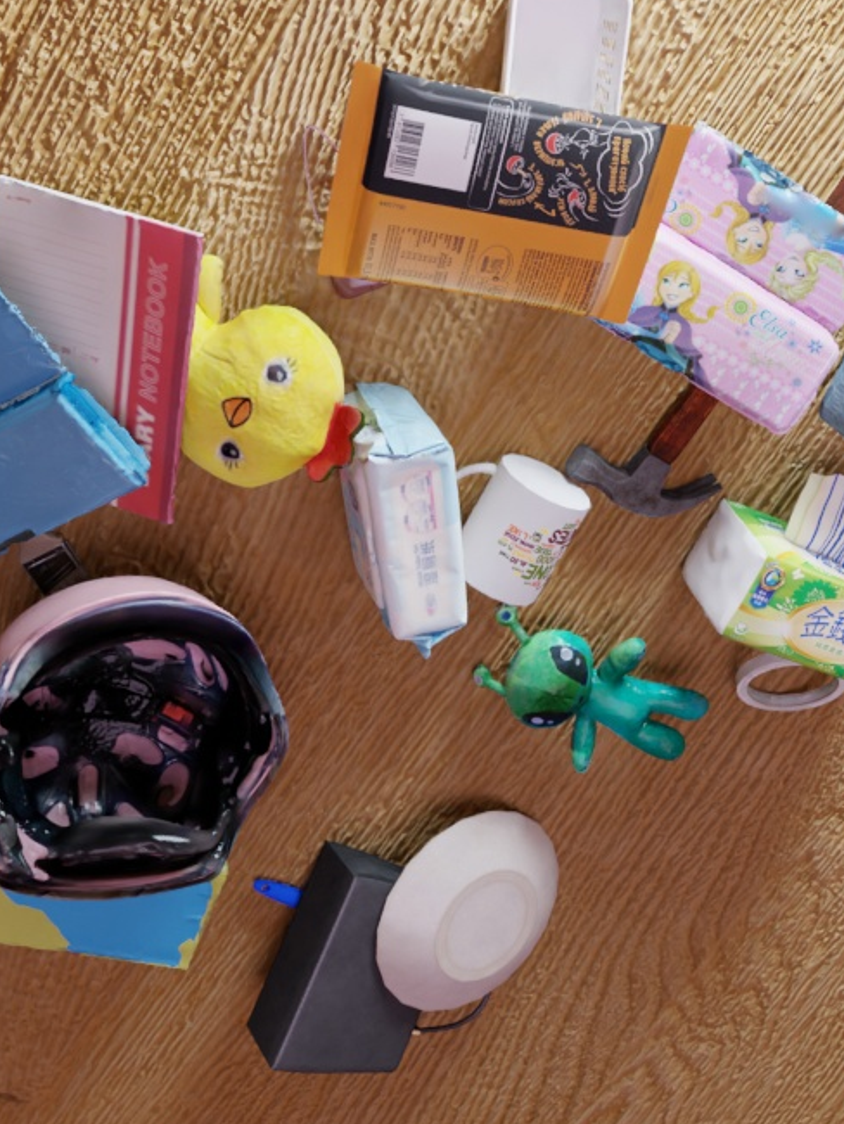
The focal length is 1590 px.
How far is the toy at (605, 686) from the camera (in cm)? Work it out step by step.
Edge pixels: (498, 607), (671, 759)
Actual size ≈ 18.8 cm
Size in the image = sqrt((671 - 498)^2 + (759 - 607)^2) = 230 px
Depth = focal length * actual size / size in the image = 1590 * 18.8 / 230 = 130.0 cm
